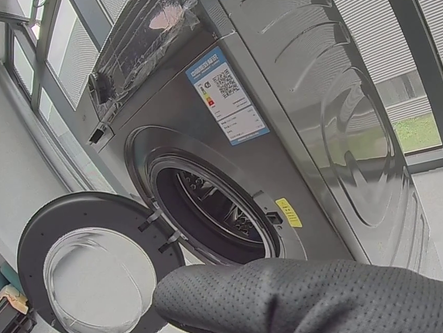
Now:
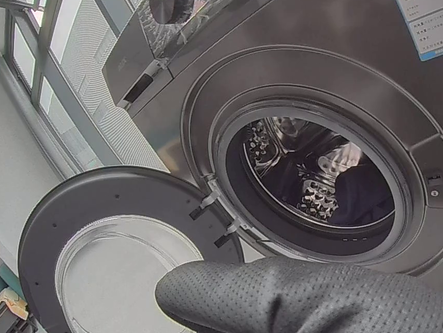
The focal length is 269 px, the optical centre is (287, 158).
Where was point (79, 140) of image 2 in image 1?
[75, 144]
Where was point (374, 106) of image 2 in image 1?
[225, 168]
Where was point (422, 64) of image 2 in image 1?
[233, 147]
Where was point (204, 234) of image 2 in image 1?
[150, 243]
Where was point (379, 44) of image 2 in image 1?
[207, 132]
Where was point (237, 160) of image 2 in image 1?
[171, 189]
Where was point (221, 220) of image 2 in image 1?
[163, 232]
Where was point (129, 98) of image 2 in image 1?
[92, 141]
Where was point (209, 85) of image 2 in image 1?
[135, 142]
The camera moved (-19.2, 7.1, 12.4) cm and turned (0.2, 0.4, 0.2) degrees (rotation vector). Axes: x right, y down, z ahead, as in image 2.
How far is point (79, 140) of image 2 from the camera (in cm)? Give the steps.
In image 1: (75, 144)
Lens distortion: too large to triangulate
Depth: about 266.2 cm
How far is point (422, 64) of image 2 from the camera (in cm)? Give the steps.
In image 1: (233, 147)
Lens distortion: too large to triangulate
Depth: about 21.8 cm
